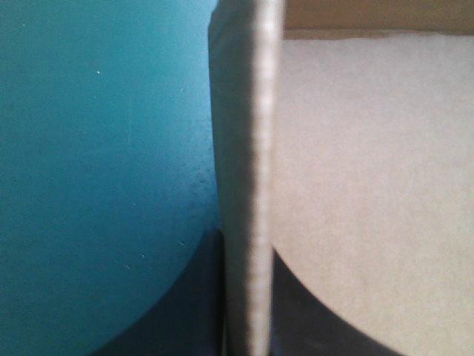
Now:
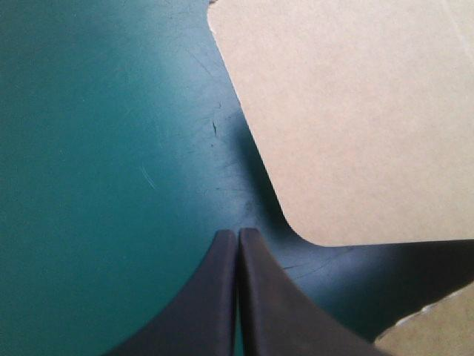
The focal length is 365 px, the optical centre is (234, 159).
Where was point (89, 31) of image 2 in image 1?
out of view
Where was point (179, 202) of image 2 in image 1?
out of view
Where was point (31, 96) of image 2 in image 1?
out of view
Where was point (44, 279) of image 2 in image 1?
out of view
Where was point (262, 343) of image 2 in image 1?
on the gripper
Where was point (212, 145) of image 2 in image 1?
out of view
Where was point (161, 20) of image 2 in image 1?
out of view
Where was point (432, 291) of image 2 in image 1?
out of view
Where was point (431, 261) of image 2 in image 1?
out of view
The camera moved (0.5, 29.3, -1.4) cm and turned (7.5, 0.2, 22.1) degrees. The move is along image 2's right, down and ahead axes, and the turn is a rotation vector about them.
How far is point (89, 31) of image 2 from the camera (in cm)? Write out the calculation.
Match in image 1: out of view, so can't triangulate
Estimated depth ≈ 22.0 cm
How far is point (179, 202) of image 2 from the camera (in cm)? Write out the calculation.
Match in image 1: out of view, so can't triangulate
Estimated depth ≈ 19.5 cm
